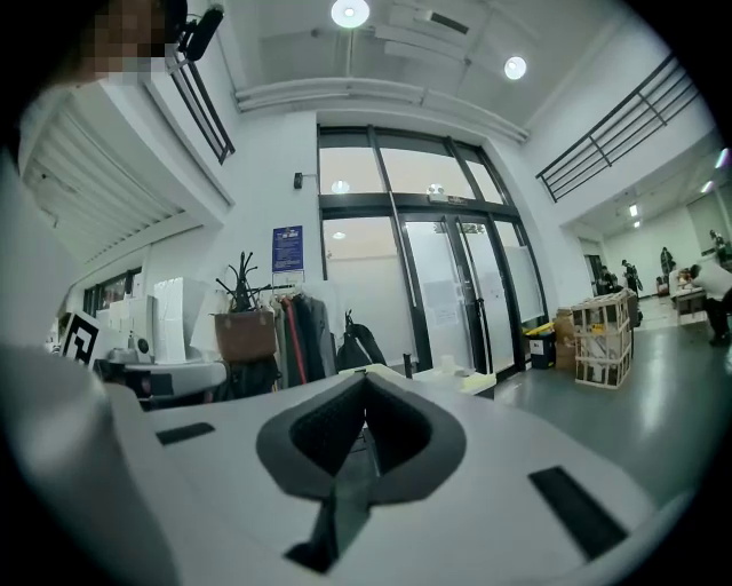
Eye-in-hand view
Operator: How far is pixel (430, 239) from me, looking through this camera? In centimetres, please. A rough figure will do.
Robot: 212cm
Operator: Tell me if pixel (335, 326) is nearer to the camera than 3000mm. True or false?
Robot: true
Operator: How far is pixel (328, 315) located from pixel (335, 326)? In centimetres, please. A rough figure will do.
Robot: 10cm
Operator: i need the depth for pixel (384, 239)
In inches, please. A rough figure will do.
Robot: 82in
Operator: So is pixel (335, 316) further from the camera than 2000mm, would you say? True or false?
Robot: false
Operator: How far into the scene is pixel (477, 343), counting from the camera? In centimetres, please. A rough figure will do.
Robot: 188cm
